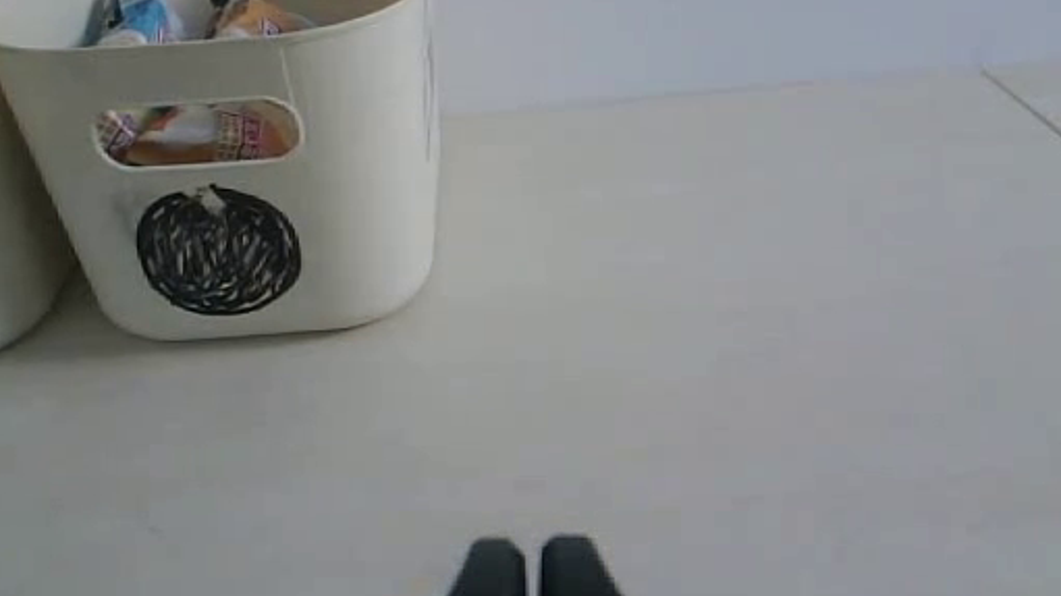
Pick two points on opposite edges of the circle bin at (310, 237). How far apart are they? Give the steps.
Physical span: about 16.5 cm
Edge pixels: (24, 131), (432, 101)
Apparent span = sqrt((432 - 24)^2 + (131 - 101)^2) = 409 px
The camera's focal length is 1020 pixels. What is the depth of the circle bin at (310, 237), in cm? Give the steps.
Depth = focal length * physical span / apparent span = 1020 * 16.5 / 409 = 41.1 cm
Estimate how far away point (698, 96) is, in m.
0.68
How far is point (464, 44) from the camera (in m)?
0.65
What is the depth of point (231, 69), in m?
0.38
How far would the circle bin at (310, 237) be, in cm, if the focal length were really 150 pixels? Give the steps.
Depth = focal length * physical span / apparent span = 150 * 16.5 / 409 = 6.1 cm
